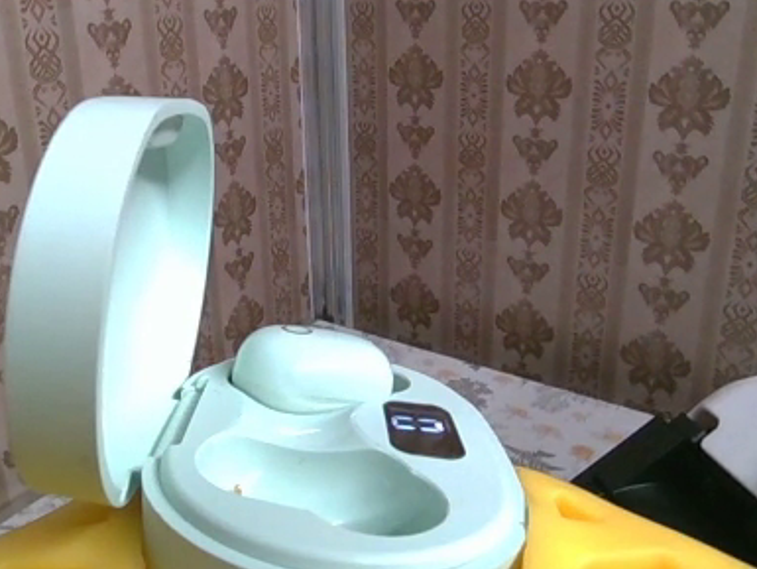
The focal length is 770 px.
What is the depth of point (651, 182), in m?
0.725
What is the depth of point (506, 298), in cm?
86.0
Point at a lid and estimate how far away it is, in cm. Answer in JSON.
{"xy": [109, 268], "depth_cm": 5.8}
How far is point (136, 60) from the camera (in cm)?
70.3
